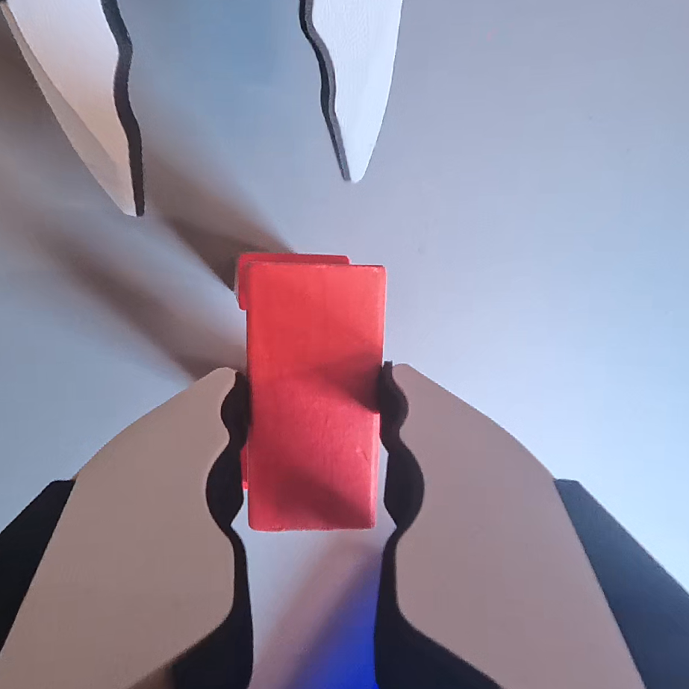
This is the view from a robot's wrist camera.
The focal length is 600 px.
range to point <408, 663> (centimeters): 6.7
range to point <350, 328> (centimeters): 13.1
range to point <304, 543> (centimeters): 26.2
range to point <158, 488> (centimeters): 8.9
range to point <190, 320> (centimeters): 24.3
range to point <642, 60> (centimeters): 26.7
